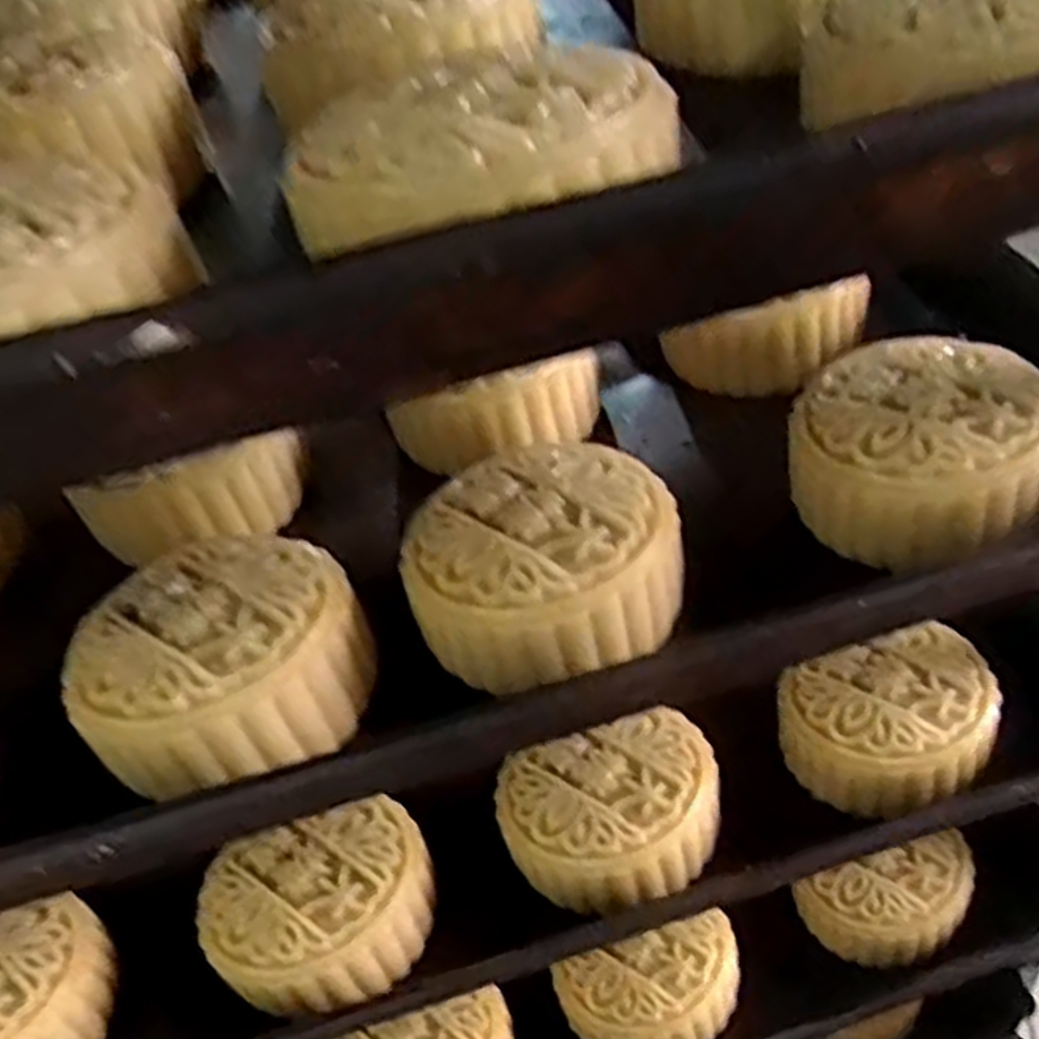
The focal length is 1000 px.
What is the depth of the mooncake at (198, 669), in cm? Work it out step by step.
Endpoints: (66, 714), (364, 615)
Real size: about 7.3 cm
Size in pixels = sqrt((364 - 66)^2 + (714 - 615)^2) = 314 px
Depth = focal length * real size / size in pixels = 1000 * 7.3 / 314 = 23.2 cm
